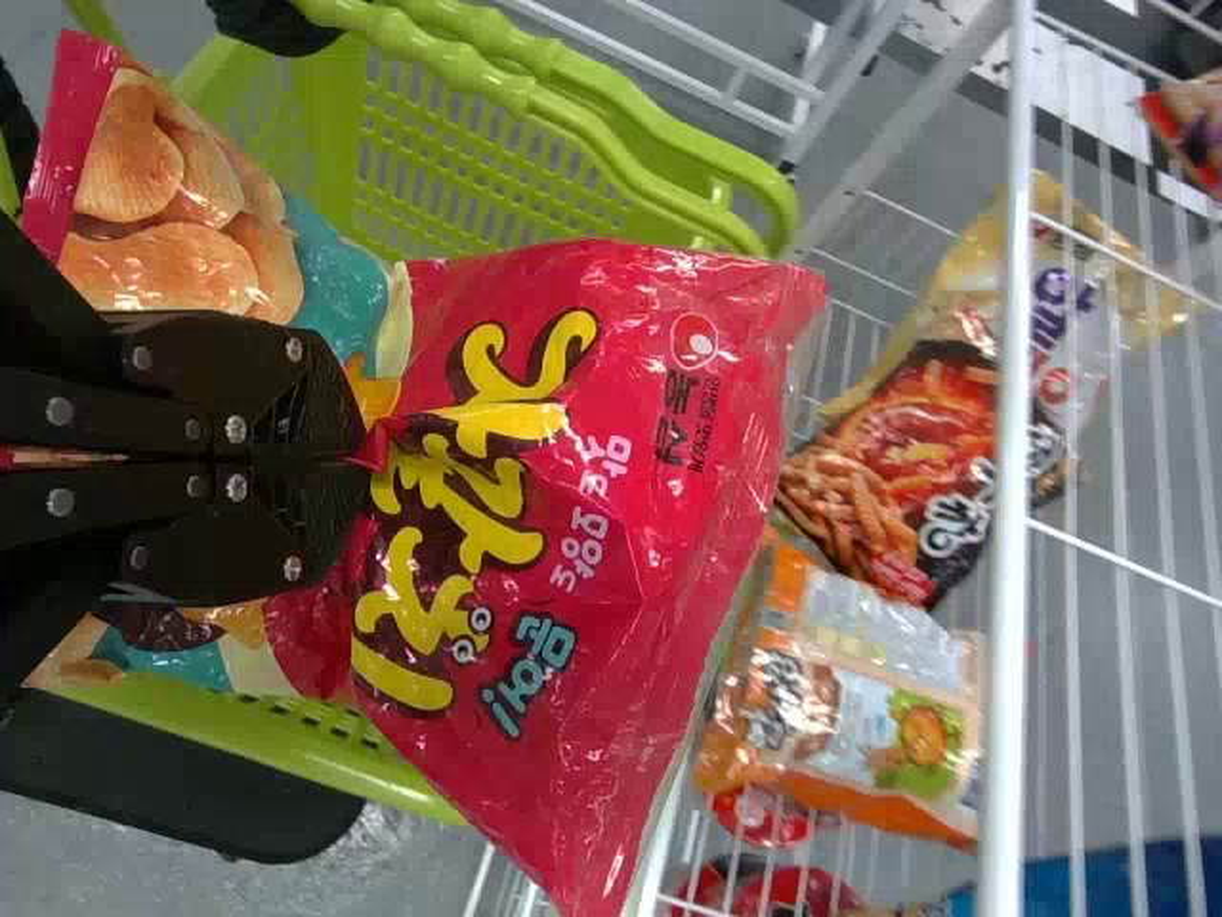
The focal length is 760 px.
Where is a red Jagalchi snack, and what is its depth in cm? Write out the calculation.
Pixel: (650, 413)
Edge pixels: (433, 784), (635, 245)
Span in pixels = √((635 − 433)² + (784 − 245)²) = 576 px
True span ≈ 13.9 cm
Distance from the camera = focal length × true span / span in pixels = 760 × 13.9 / 576 = 18.3 cm
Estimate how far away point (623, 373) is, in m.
0.177
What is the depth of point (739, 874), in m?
0.644
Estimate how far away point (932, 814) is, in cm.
47.2
